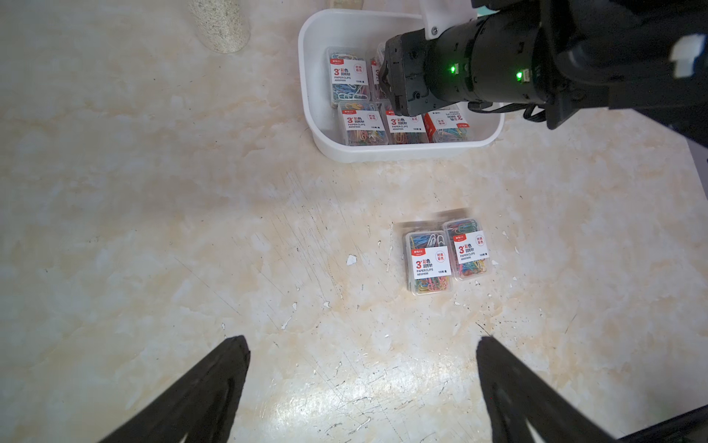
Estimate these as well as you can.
- Move the jaws to point at the white storage box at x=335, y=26: how far each way?
- 23 millimetres to the left, then 141 millimetres up.
- How far forward is the white storage box, measured from the fingertips along where the gripper points?
- 293 millimetres.
